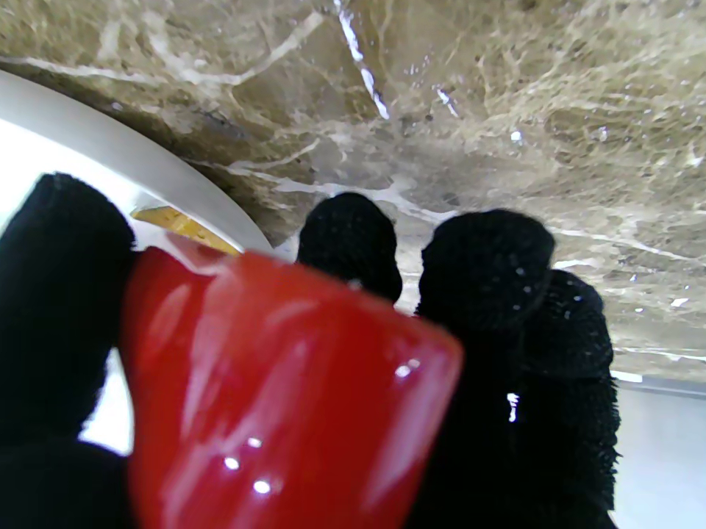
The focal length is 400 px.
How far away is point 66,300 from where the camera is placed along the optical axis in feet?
0.21

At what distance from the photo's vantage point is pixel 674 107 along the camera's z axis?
0.12 m

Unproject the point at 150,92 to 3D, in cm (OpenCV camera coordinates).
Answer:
(-7.6, -6.4, 14.7)

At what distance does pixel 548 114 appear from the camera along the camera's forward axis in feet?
0.42

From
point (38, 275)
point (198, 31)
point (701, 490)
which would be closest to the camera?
point (38, 275)

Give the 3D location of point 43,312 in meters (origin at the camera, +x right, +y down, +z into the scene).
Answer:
(-0.050, 0.008, 0.061)

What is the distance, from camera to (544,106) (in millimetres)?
127

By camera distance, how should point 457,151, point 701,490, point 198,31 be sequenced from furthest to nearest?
point 701,490 > point 457,151 > point 198,31

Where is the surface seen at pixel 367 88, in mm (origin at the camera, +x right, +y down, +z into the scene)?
(4, -57, 131)

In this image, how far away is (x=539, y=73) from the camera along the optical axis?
0.12m

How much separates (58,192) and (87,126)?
8.2cm

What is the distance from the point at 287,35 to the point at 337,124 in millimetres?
36

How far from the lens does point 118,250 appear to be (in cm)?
7.4

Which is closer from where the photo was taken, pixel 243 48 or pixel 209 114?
pixel 243 48

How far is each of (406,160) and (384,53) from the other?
0.05m

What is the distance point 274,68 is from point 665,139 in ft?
0.41

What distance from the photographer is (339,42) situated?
11.7 cm

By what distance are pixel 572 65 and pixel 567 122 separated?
22mm

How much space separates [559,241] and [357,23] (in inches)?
5.50

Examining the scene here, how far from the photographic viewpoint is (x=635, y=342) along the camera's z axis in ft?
1.00

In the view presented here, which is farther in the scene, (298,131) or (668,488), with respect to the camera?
(668,488)

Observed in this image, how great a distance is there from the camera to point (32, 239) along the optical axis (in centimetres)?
6.5

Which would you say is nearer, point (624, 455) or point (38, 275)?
point (38, 275)
